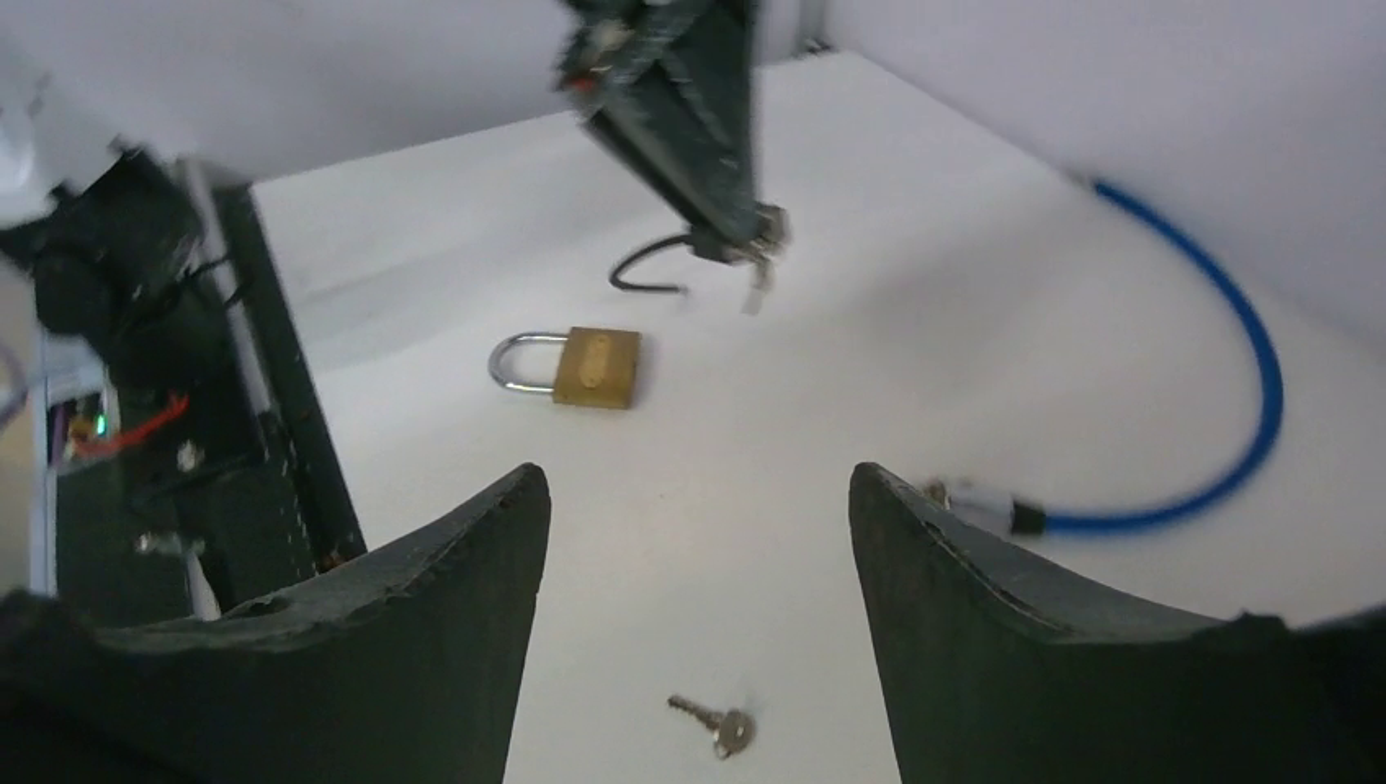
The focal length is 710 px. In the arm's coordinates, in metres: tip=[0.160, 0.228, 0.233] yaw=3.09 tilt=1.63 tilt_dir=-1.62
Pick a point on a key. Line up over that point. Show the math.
Key: pixel (729, 726)
Going straight down, the gripper lands at: (697, 775)
Offset right in the picture ~ 0.015 m
Offset up in the picture ~ 0.022 m
Picture right, in the arm's axes = (cos(yaw), sin(yaw)) = (cos(3.09), sin(3.09)) = (-0.999, 0.052)
Picture up, in the arm's axes = (-sin(yaw), cos(yaw)) = (-0.052, -0.999)
Move = offset right * picture right + offset up * picture up = 0.015 * (-0.999, 0.052) + 0.022 * (-0.052, -0.999) = (-0.016, -0.021) m
Goal = tip + move = (0.160, 0.228) + (-0.016, -0.021) = (0.144, 0.207) m
Distance to move = sqrt((-0.016)**2 + (-0.021)**2) = 0.026 m
Lined up already (within 0.02 m)? 0.026 >= 0.02, so no
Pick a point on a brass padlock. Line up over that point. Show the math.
Brass padlock: pixel (594, 383)
Going straight down, the gripper lands at: (697, 775)
Offset right in the picture ~ -0.069 m
Offset up in the picture ~ 0.229 m
Picture right, in the arm's axes = (cos(yaw), sin(yaw)) = (cos(3.09), sin(3.09)) = (-0.999, 0.052)
Picture up, in the arm's axes = (-sin(yaw), cos(yaw)) = (-0.052, -0.999)
Move = offset right * picture right + offset up * picture up = -0.069 * (-0.999, 0.052) + 0.229 * (-0.052, -0.999) = (0.057, -0.232) m
Goal = tip + move = (0.160, 0.228) + (0.057, -0.232) = (0.217, -0.004) m
Distance to move = sqrt(0.057**2 + (-0.232)**2) = 0.239 m
Lined up already (within 0.02 m)? 0.239 >= 0.02, so no
